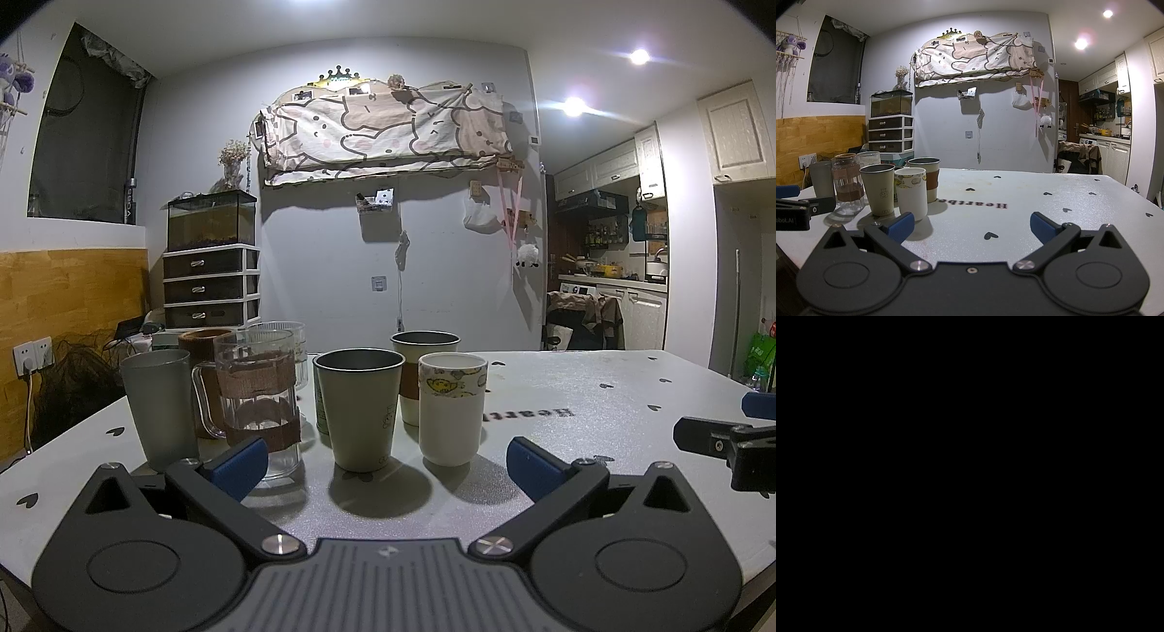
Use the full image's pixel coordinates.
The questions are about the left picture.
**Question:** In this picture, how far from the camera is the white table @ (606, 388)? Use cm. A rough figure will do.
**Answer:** 52

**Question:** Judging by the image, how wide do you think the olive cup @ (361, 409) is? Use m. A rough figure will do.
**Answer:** 0.06

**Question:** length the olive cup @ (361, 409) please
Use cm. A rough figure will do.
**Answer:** 12

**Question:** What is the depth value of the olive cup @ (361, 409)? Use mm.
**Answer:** 303

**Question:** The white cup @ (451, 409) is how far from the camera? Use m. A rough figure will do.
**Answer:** 0.31

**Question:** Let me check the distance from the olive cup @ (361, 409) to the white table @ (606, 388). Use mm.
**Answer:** 443

